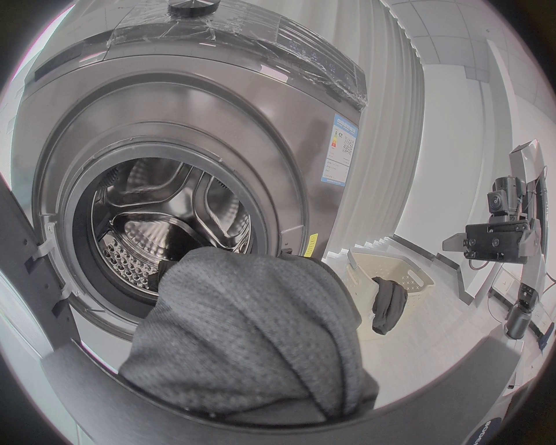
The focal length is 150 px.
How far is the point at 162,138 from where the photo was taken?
120 millimetres

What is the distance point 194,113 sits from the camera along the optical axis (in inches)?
4.91

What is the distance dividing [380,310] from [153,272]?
2.039ft

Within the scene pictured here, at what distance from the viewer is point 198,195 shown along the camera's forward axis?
40.6 cm

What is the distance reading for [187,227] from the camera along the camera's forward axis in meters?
0.428

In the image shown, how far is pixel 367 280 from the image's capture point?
1.385 ft

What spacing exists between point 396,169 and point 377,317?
1.484 metres

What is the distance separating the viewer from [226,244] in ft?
1.739

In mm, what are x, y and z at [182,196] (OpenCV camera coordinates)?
(-271, -71, 382)

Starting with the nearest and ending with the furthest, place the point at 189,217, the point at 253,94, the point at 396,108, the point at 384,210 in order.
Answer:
1. the point at 253,94
2. the point at 189,217
3. the point at 396,108
4. the point at 384,210

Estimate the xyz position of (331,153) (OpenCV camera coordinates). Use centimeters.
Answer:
(8.4, -10.7, 21.5)

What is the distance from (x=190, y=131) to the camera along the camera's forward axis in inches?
5.20

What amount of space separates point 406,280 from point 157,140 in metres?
0.957

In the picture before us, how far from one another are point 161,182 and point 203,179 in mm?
118

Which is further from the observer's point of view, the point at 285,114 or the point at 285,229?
the point at 285,229

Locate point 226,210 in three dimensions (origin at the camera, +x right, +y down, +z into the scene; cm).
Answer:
(-17.8, -3.8, 50.4)

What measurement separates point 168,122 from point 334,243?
119.9 centimetres

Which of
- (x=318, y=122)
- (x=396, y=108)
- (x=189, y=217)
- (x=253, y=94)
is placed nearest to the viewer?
(x=253, y=94)

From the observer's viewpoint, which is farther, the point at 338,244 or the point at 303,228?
the point at 338,244

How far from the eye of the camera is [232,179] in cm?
17.1

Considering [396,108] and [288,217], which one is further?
[396,108]

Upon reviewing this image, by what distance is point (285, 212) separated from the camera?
23.0 centimetres

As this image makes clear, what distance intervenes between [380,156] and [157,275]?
1.440 m
